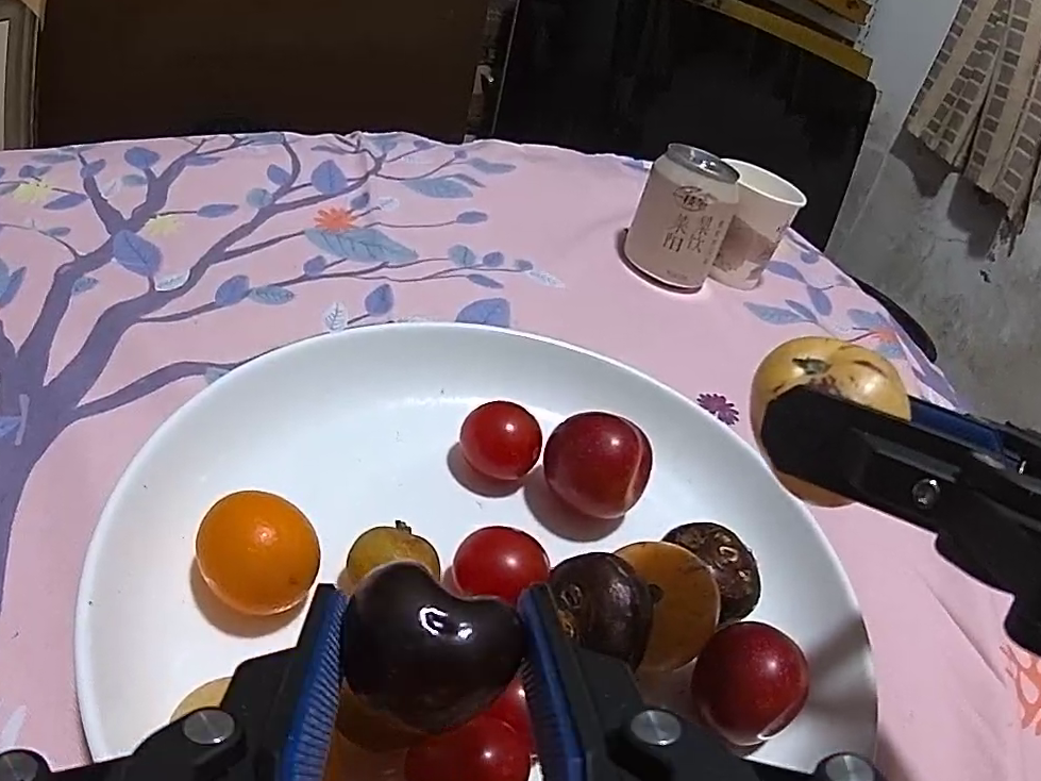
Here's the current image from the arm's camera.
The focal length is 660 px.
Is the dark fruit seen at (424,657) more than 50 mm in width?
no
the dark fruit seen at (424,657) or the white plate nearer to camera
the dark fruit
